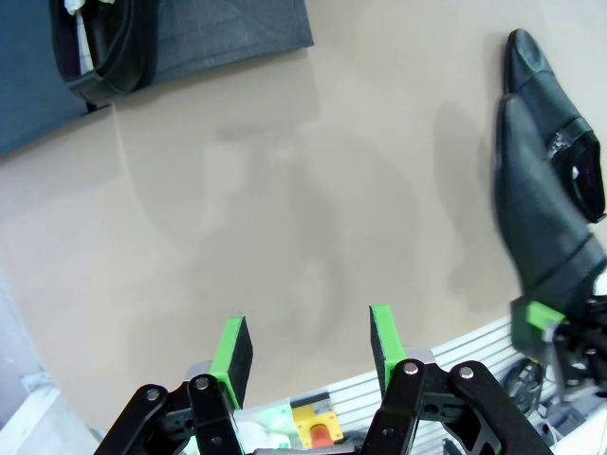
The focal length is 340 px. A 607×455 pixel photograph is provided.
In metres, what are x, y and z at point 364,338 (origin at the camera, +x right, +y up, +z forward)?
(0.075, -0.133, 0.417)

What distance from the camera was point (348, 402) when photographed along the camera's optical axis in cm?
59.5

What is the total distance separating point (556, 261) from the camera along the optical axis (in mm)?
245

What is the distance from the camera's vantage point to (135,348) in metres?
0.382

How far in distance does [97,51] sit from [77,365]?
39.4 cm

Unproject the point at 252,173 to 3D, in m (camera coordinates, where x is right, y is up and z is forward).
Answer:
(-0.056, 0.063, 0.361)

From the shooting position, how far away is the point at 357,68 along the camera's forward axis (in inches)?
13.85

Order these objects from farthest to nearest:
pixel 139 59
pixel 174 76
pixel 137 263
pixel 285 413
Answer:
pixel 285 413 → pixel 137 263 → pixel 174 76 → pixel 139 59

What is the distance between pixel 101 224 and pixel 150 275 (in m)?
0.084

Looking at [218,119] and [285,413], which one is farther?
[285,413]

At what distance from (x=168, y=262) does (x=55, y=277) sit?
16.2 cm

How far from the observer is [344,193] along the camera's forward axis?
37.8 centimetres

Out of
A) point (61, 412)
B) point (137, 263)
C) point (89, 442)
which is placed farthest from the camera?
point (89, 442)

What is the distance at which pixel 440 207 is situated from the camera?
395 millimetres

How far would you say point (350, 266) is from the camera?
0.395 m

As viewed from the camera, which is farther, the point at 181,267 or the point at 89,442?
the point at 89,442

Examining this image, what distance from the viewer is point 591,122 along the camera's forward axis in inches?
15.90

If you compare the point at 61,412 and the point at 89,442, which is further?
the point at 89,442

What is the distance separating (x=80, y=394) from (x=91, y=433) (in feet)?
4.790

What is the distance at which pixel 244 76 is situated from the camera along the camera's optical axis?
1.113 feet

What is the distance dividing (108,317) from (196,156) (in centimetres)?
22.6

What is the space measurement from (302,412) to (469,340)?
1.149ft

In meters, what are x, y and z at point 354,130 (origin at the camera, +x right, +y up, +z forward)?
(0.054, 0.113, 0.365)
